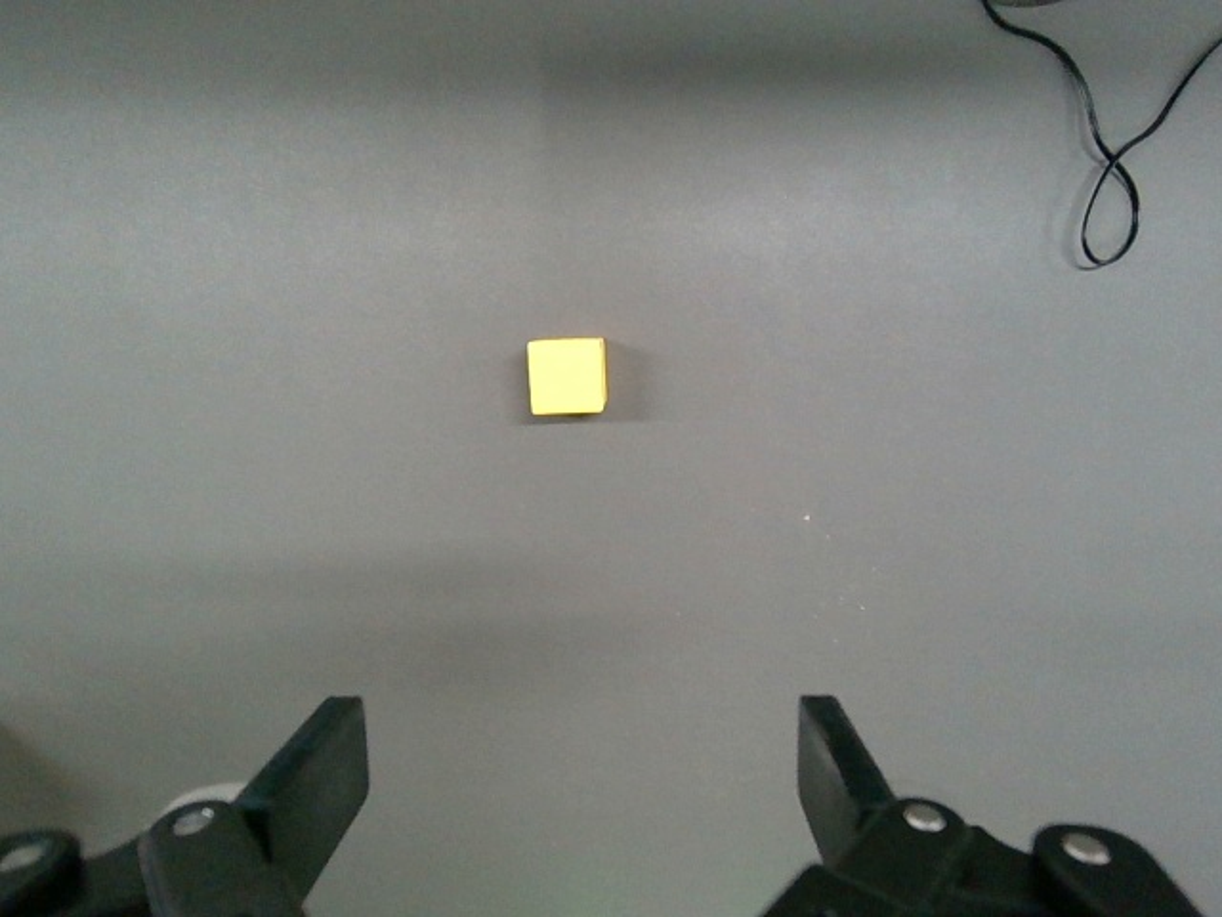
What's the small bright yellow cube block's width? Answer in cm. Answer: Just about 5.2 centimetres.
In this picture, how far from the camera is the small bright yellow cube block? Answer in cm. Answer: It's 50.4 centimetres away.
